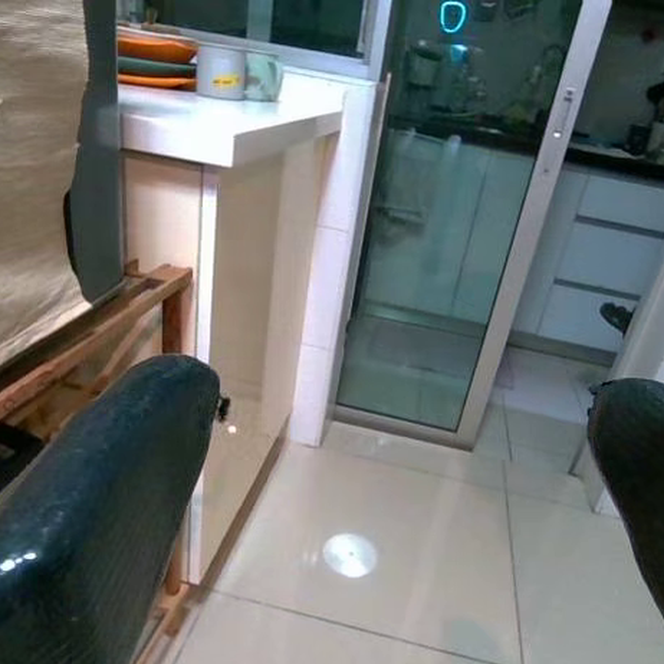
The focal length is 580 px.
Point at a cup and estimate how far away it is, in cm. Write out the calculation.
Pixel: (220, 65)
Edge pixels: (197, 70), (244, 74)
Size in the image = sqrt((244 - 197)**2 + (74 - 70)**2) = 47 px
True size ~ 7.3 cm
Distance = focal length * true size / size in the image = 580 * 7.3 / 47 = 90.1 cm
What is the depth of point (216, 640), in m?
0.904
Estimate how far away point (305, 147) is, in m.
0.932
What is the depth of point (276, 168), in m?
0.823
